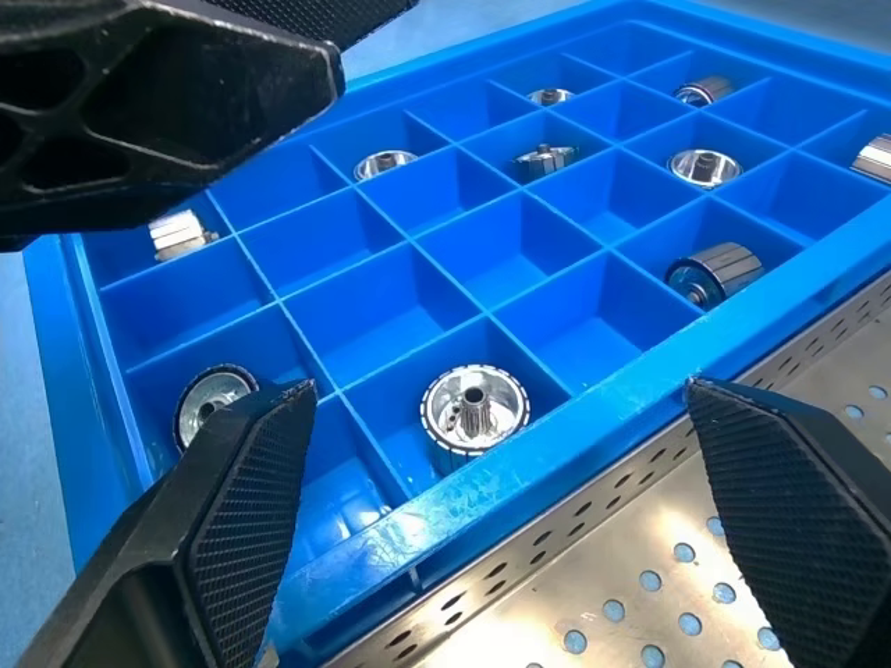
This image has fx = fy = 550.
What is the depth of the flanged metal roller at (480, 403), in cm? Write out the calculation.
True size ≈ 3.5 cm
Edge pixels: (428, 434), (518, 382)
Size in the image = √((518 - 428)² + (434 - 382)²) = 104 px
Depth = focal length × true size / size in the image = 550 × 3.5 / 104 = 18.5 cm
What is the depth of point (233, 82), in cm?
6.1
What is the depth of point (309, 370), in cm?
21.3
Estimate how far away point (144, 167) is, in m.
0.062
